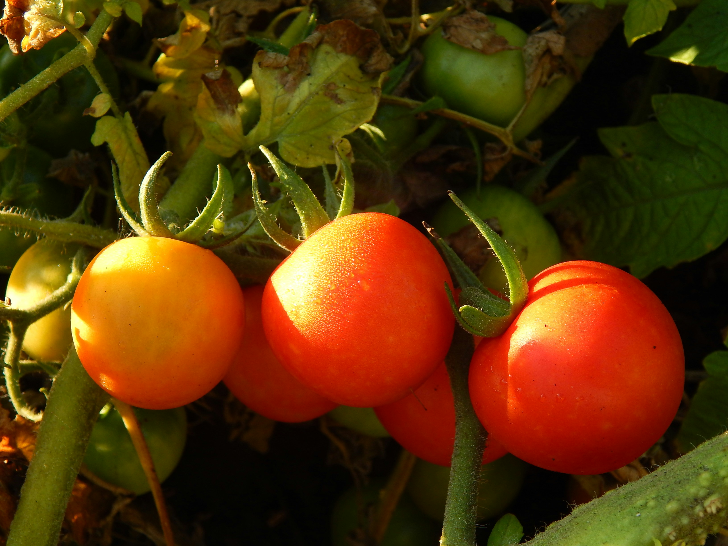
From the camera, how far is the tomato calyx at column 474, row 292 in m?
Maybe 0.177 m.
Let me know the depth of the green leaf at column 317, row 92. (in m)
That's 0.208 m.
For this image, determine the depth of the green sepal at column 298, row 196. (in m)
0.181 m.
